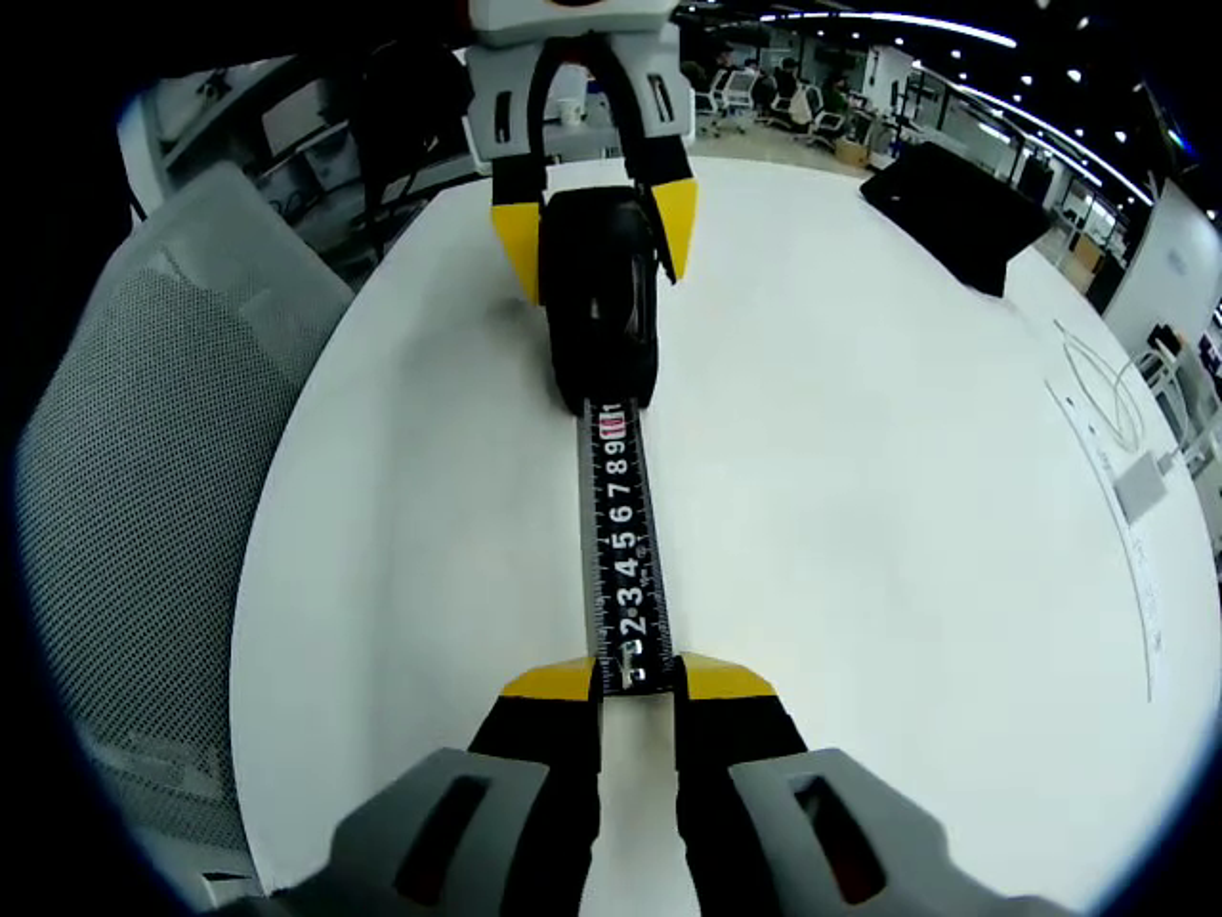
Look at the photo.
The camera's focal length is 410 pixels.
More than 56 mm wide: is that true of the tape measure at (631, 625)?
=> No
